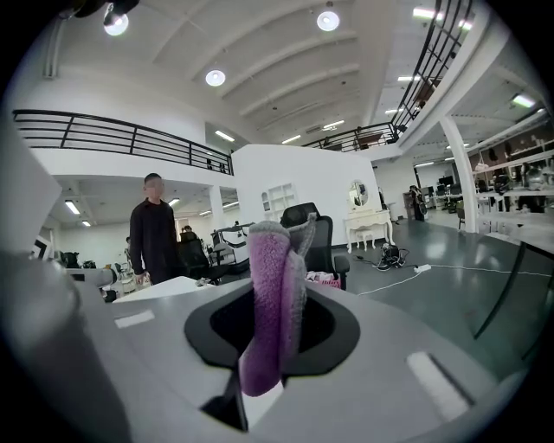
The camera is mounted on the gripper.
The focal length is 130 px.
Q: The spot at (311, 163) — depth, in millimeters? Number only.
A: 3168
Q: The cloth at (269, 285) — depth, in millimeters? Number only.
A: 75
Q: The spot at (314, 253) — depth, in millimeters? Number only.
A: 1088
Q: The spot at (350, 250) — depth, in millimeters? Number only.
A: 2655
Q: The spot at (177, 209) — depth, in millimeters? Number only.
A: 5336
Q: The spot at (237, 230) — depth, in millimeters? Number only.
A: 3064
